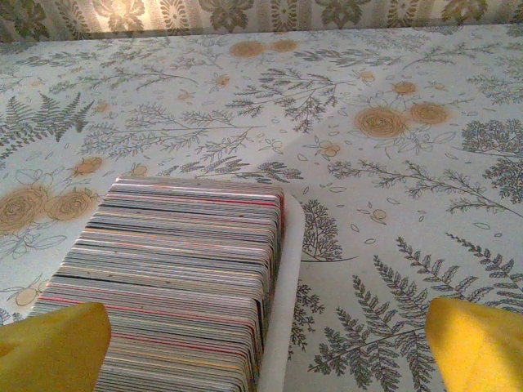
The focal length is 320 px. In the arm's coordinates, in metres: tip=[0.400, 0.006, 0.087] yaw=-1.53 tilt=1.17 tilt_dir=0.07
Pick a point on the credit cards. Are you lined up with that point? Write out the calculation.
Credit cards: at (188, 269)
Going straight down, the gripper lands at: (273, 347)
Offset right in the picture ≈ -0.032 m
Offset up in the picture ≈ 0.025 m
Picture right, in the arm's axes = (cos(yaw), sin(yaw)) = (cos(-1.53), sin(-1.53)) = (0.041, -0.999)
Picture up, in the arm's axes = (-sin(yaw), cos(yaw)) = (0.999, 0.041)
Move = offset right × picture right + offset up × picture up = -0.032 × (0.041, -0.999) + 0.025 × (0.999, 0.041) = (0.024, 0.033) m
Goal = tip + move = (0.400, 0.006) + (0.024, 0.033) = (0.424, 0.039) m
Length of the move = √(0.024² + 0.033²) = 0.041 m
Lined up (within 0.02 m)? 0.041 ≥ 0.02, so no
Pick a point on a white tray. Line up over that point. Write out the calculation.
White tray: at (288, 269)
Going straight down, the gripper lands at: (273, 347)
Offset right in the picture ≈ 0.007 m
Offset up in the picture ≈ 0.031 m
Picture right, in the arm's axes = (cos(yaw), sin(yaw)) = (cos(-1.53), sin(-1.53)) = (0.041, -0.999)
Picture up, in the arm's axes = (-sin(yaw), cos(yaw)) = (0.999, 0.041)
Move = offset right × picture right + offset up × picture up = 0.007 × (0.041, -0.999) + 0.031 × (0.999, 0.041) = (0.031, -0.006) m
Goal = tip + move = (0.400, 0.006) + (0.031, -0.006) = (0.431, 0.000) m
Length of the move = √(0.031² + (-0.006)²) = 0.032 m
Lined up already (within 0.02 m)? 0.032 ≥ 0.02, so no
